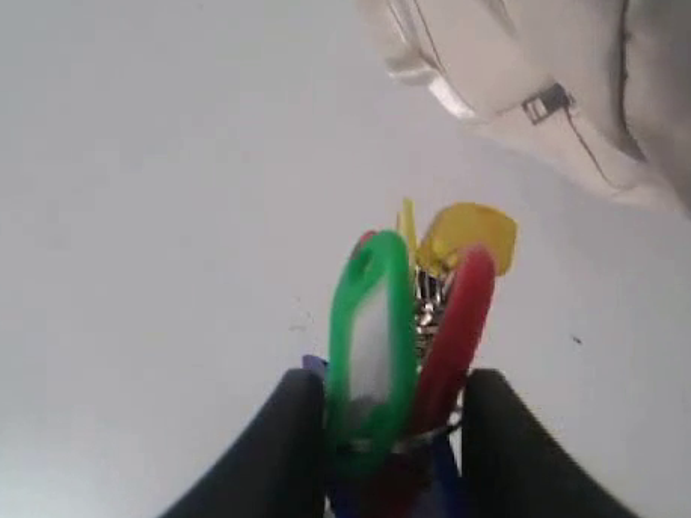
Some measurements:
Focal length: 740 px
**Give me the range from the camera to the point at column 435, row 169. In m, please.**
0.367 m

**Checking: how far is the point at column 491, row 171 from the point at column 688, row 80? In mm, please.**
196 mm

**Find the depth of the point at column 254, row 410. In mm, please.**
427 mm

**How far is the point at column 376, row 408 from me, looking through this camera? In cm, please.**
10.9 cm

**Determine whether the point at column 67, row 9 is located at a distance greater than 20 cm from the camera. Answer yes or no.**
yes

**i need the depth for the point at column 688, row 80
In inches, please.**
6.3 in

